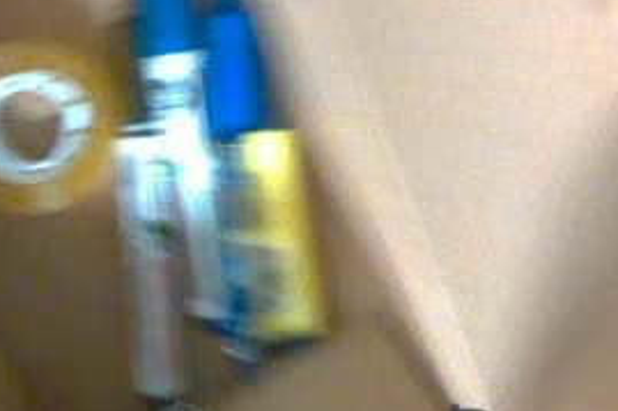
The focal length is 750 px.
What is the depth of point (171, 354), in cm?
26.9
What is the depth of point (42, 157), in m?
0.253
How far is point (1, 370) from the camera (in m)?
0.259
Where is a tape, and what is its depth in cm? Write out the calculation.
Pixel: (26, 81)
Edge pixels: (27, 42), (27, 212)
Span in pixels = 212 - 42 = 170 px
Physical span: about 5.5 cm
Depth = focal length * physical span / span in pixels = 750 * 5.5 / 170 = 24.3 cm
